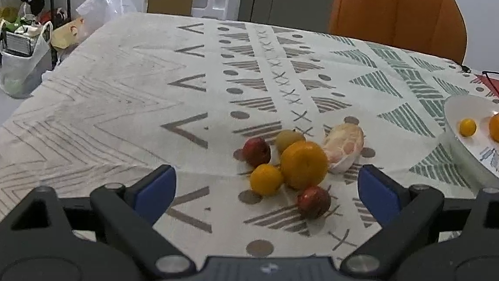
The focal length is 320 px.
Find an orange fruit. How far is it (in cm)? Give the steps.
Location: (304, 159)
Endpoints: (281, 171), (326, 157)
Size in the image = sqrt((326 - 281)^2 + (171 - 157)^2) = 47 px
Real size: about 3.8 cm
Distance = focal length * real size / size in the image = 320 * 3.8 / 47 = 25.9 cm
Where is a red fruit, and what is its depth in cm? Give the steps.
Location: (255, 150)
Endpoints: (242, 156), (269, 147)
Size in the image = sqrt((269 - 242)^2 + (156 - 147)^2) = 28 px
Real size: about 2.3 cm
Distance = focal length * real size / size in the image = 320 * 2.3 / 28 = 26.3 cm
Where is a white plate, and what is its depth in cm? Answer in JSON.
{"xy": [483, 171], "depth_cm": 26.3}
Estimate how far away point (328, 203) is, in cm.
22.8
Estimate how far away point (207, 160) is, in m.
0.262
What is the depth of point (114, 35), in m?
0.426
